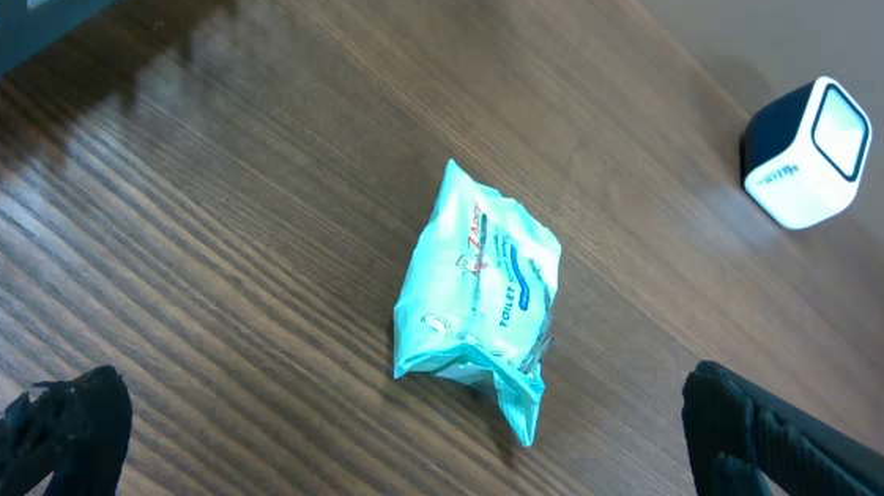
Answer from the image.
Input: Suppose the frame gets spun around a half turn. Would the white barcode scanner then be to the left or right of the teal packet seen at column 471, row 312?
Output: Left
Input: Reading the photo as a north-up map, which of the teal packet seen at column 471, row 312 or the white barcode scanner would you reach first when walking in from its northern edge?
Output: The white barcode scanner
Input: If both were identical tools, which would look smaller to this wrist camera, the white barcode scanner or the teal packet seen at column 471, row 312?
Output: The white barcode scanner
Input: Would pulling the teal packet seen at column 471, row 312 toward the white barcode scanner mean dragging it to the right in the image?
Output: Yes
Input: If detections are sorted by top-left-origin y in ascending order, which comes first, the white barcode scanner or the teal packet seen at column 471, row 312?
Output: The white barcode scanner
Input: Relative to the teal packet seen at column 471, row 312, does the white barcode scanner belong to the foreground or the background of the shot?
Output: The background
